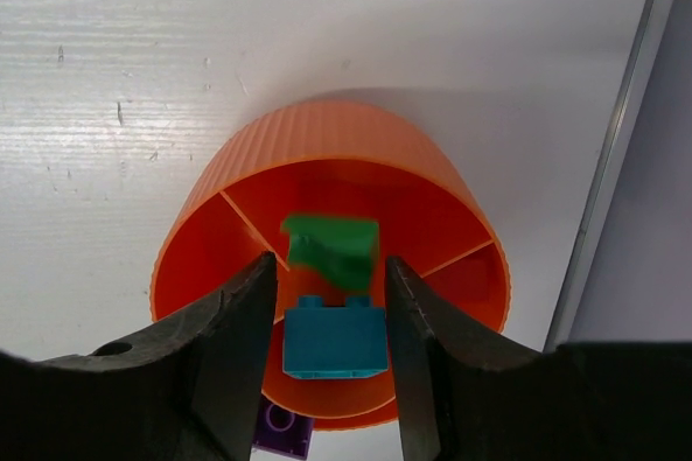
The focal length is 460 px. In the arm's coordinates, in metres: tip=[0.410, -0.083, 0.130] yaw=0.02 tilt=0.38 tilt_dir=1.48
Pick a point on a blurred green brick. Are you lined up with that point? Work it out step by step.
Blurred green brick: pixel (334, 246)
Going straight down, the gripper lands at: (329, 246)
Offset right in the image ≈ 0.002 m
Offset up in the image ≈ 0.000 m
Image right, in the arm's axes = (cos(yaw), sin(yaw)) = (cos(0.02), sin(0.02)) = (1.000, 0.020)
Image up, in the arm's axes = (-sin(yaw), cos(yaw)) = (-0.020, 1.000)
Move = offset right × image right + offset up × image up = 0.002 × (1.000, 0.020) + 0.000 × (-0.020, 1.000) = (0.002, 0.000) m
New position = tip + move = (0.410, -0.083) + (0.002, 0.000) = (0.412, -0.083) m
Distance to move = √(0.002² + 0.000²) = 0.002 m
Lined up (within 0.02 m)? 0.002 < 0.02, so yes
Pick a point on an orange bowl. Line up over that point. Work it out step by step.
Orange bowl: pixel (266, 151)
Going straight down, the gripper lands at: (329, 246)
Offset right in the image ≈ -0.021 m
Offset up in the image ≈ 0.025 m
Image right, in the arm's axes = (cos(yaw), sin(yaw)) = (cos(0.02), sin(0.02)) = (1.000, 0.020)
Image up, in the arm's axes = (-sin(yaw), cos(yaw)) = (-0.020, 1.000)
Move = offset right × image right + offset up × image up = -0.021 × (1.000, 0.020) + 0.025 × (-0.020, 1.000) = (-0.022, 0.025) m
New position = tip + move = (0.410, -0.083) + (-0.022, 0.025) = (0.388, -0.058) m
Distance to move = √((-0.022)² + 0.025²) = 0.033 m
Lined up before the move (within 0.02 m)? 0.033 ≥ 0.02, so no
